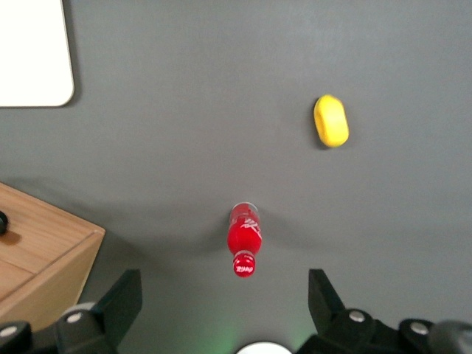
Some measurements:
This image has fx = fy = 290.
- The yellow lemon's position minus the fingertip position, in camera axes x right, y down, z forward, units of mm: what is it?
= (155, -142, 292)
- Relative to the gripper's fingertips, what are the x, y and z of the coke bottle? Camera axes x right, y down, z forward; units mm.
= (17, 44, 241)
